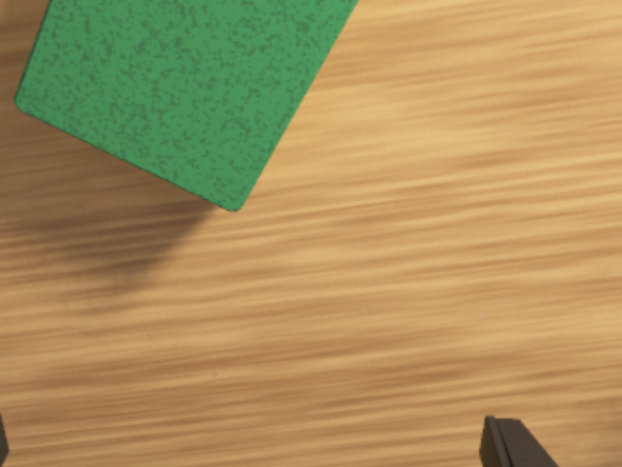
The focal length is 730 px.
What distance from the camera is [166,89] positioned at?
20.0 cm

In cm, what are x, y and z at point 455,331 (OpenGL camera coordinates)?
(5.4, -3.7, -26.9)

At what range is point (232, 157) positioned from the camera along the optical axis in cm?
20.9

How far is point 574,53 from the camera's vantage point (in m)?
0.219

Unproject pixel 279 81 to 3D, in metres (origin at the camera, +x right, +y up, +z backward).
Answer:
(-0.008, 0.041, -0.198)

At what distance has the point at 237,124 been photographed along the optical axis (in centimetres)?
20.4

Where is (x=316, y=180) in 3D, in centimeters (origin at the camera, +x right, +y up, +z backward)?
(0.2, 1.7, -24.1)

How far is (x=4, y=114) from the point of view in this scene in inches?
9.09

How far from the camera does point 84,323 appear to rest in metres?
0.269

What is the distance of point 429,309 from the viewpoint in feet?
0.868

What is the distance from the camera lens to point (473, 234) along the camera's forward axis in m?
0.249

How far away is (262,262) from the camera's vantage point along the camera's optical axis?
256 mm
